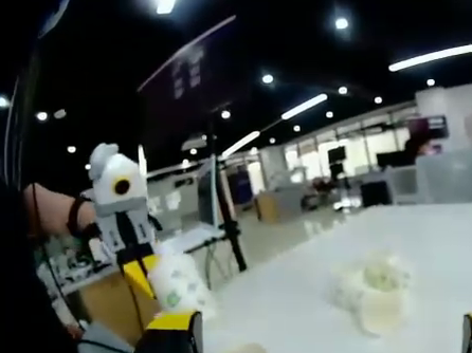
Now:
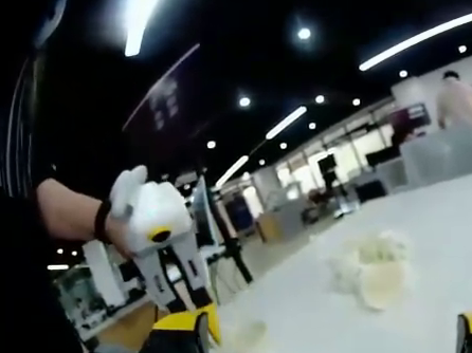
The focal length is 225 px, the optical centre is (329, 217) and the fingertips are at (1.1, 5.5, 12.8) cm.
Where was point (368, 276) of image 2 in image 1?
[369, 300]
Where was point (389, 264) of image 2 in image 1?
[392, 292]
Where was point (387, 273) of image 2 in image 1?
[389, 300]
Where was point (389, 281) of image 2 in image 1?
[390, 308]
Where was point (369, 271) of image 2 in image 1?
[372, 295]
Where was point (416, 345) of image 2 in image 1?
out of view
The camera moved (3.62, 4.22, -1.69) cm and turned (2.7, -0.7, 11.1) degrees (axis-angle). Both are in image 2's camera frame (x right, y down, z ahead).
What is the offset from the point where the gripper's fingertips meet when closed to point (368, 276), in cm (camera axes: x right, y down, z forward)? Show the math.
Match in image 1: (369, 300)
Lens distortion: too large to triangulate
Depth ≈ 34.3 cm
Right of the camera ≈ 6.0 cm
Down from the camera ≈ 9.3 cm
From the fingertips = (right, down, depth) − fingertips = (6.0, 9.3, 34.3) − (1.1, 5.5, 12.8) = (4.9, 3.8, 21.5) cm
Would the fingertips close on that exact spot? no
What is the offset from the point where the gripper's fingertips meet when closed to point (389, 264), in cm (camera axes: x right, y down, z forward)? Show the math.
Match in image 1: (392, 292)
Lens distortion: too large to triangulate
Depth ≈ 37.2 cm
Right of the camera ≈ 10.3 cm
Down from the camera ≈ 8.2 cm
From the fingertips = (right, down, depth) − fingertips = (10.3, 8.2, 37.2) − (1.1, 5.5, 12.8) = (9.2, 2.7, 24.4) cm
Would the fingertips close on that exact spot? no
